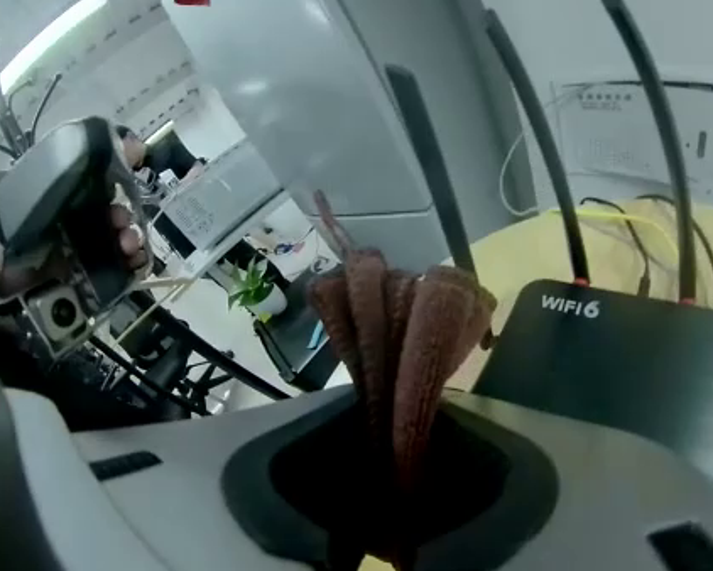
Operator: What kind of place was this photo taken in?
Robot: It is an indoor workspace, such as an office or lab, with desks and bright ceiling lights.
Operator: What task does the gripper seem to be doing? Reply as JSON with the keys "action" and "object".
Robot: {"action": "gripping and holding", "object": "brown cloth"}
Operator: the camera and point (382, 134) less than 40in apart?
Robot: yep
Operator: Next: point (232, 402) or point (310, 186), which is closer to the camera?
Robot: point (310, 186)
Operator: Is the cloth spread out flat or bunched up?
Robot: Bunched up
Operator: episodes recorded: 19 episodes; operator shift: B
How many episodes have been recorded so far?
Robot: 19 episodes
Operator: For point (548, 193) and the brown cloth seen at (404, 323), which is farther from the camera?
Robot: point (548, 193)
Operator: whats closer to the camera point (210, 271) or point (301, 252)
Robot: point (210, 271)
